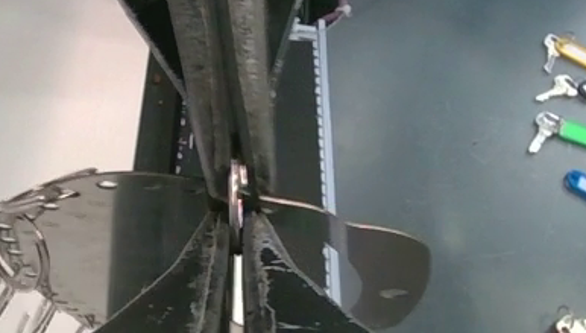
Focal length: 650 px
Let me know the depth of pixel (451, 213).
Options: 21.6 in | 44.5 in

21.6 in

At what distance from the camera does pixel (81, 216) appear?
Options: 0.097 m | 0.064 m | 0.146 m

0.146 m

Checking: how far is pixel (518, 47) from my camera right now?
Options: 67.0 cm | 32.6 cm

67.0 cm

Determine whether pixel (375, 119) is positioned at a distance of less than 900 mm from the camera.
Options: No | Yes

Yes

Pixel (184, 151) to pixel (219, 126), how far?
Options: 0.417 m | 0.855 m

0.417 m

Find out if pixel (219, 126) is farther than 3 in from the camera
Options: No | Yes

Yes

